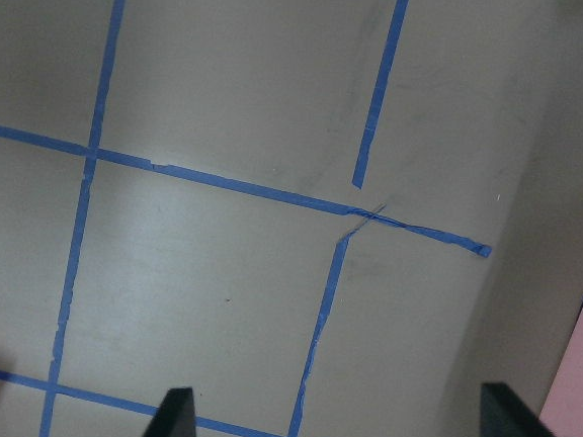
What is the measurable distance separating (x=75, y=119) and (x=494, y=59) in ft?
1.23

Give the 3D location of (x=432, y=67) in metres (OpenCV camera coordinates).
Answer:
(0.123, -0.132, 0.410)

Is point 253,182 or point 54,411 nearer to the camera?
point 253,182

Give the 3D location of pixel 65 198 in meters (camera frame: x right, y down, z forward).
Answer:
(-0.209, -0.018, 0.437)

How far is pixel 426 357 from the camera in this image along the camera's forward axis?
1.454ft

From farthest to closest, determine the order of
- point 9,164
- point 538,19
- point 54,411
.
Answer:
point 54,411 → point 9,164 → point 538,19

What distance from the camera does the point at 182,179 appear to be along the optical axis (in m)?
0.43

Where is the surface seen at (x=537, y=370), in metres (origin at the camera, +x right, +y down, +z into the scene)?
(0.235, 0.145, 0.441)

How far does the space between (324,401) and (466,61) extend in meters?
0.34

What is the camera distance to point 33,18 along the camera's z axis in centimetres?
41.8

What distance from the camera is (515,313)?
0.43m

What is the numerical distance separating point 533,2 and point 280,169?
25.9 cm

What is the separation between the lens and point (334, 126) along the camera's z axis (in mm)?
419

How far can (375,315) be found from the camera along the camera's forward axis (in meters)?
0.44

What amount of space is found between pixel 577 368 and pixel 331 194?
268mm

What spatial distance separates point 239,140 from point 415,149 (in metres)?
0.16

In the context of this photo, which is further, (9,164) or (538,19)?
(9,164)

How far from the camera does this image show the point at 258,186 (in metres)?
0.43

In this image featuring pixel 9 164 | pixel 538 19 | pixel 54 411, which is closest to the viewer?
pixel 538 19

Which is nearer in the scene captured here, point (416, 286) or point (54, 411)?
point (416, 286)

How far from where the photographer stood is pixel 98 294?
448mm

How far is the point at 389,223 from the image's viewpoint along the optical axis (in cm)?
42.8

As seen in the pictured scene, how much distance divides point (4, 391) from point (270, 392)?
26.4cm
